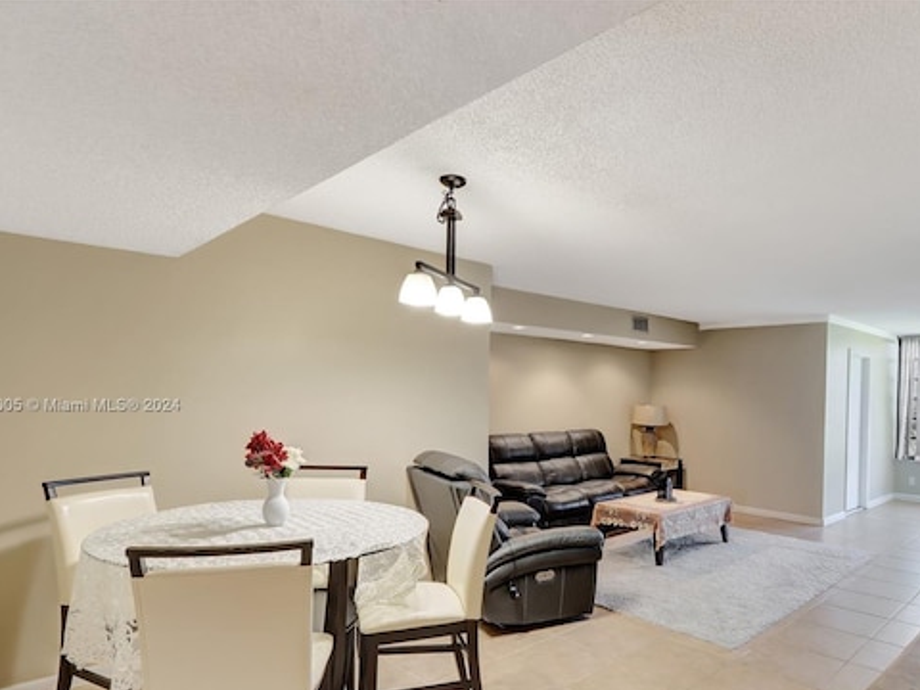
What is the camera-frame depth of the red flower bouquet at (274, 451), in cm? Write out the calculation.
Opposite edges: (248, 439), (301, 468)
True size across the line of sight ≈ 24.2 cm
Size in pixels = sqrt((301 - 248)^2 + (468 - 439)^2) = 60 px
Focal length ≈ 580 px
Distance from the camera = focal length * true size / size in pixels = 580 * 24.2 / 60 = 233.9 cm
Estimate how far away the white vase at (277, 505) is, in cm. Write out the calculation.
Opposite edges: (275, 477), (275, 527)
True size across the line of sight ≈ 20.4 cm
Size in pixels = 527 - 477 = 50 px
Distance from the camera = focal length * true size / size in pixels = 580 * 20.4 / 50 = 236.6 cm
